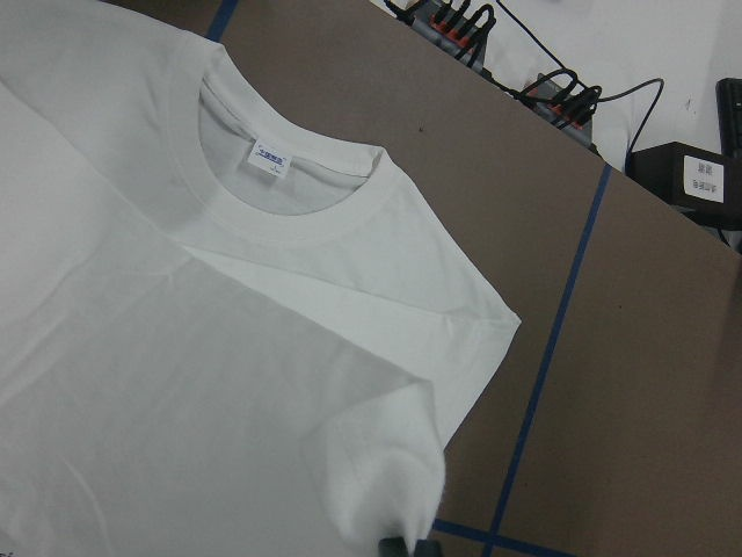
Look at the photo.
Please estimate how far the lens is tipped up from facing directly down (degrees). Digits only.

24

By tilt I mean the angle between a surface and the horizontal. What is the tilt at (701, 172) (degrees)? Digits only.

1

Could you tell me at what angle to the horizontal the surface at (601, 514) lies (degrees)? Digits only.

0

